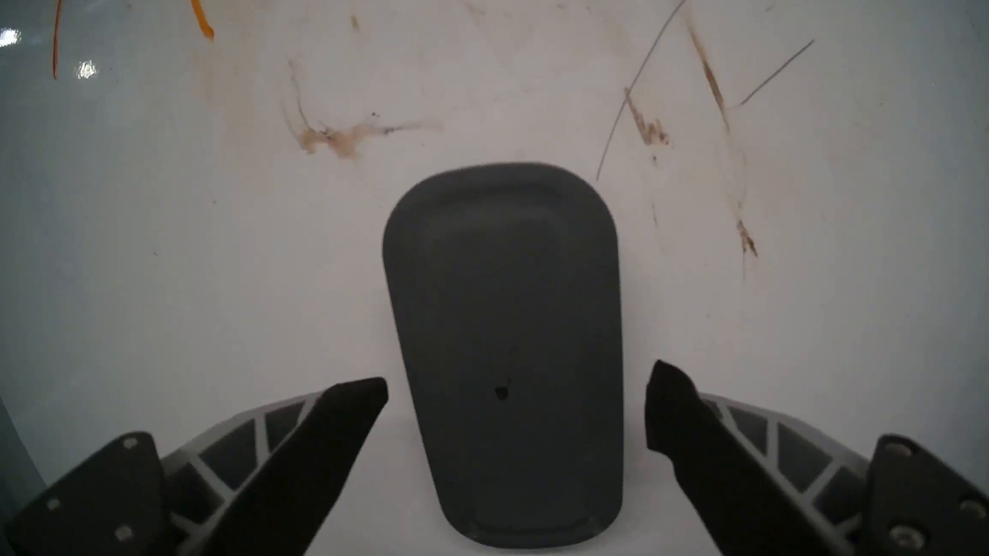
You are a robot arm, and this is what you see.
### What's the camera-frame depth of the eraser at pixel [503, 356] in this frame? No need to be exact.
That's 11 cm.

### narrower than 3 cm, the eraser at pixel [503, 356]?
no

